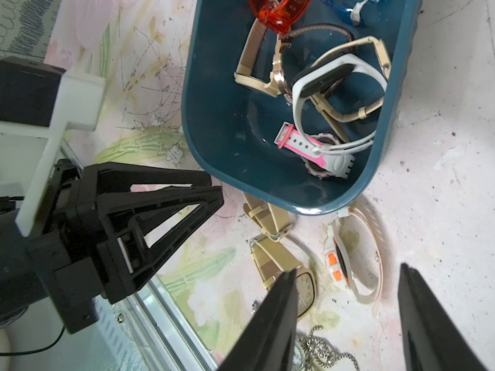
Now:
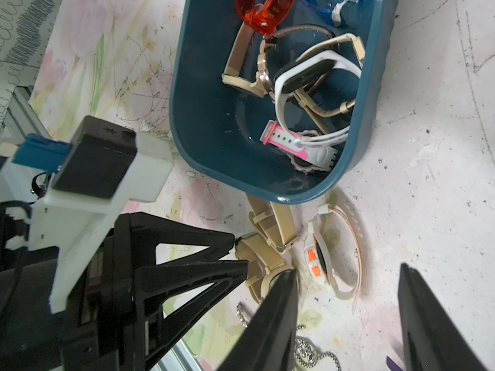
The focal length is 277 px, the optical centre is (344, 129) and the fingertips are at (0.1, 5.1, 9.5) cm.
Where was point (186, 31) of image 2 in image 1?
[198, 25]
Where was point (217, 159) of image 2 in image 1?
[229, 161]
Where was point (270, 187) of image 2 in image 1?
[287, 194]
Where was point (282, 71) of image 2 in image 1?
[300, 76]
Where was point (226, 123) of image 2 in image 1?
[238, 123]
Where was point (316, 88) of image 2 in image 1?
[333, 90]
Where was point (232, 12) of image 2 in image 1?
[245, 7]
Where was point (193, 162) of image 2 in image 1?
[204, 163]
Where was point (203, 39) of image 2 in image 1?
[215, 34]
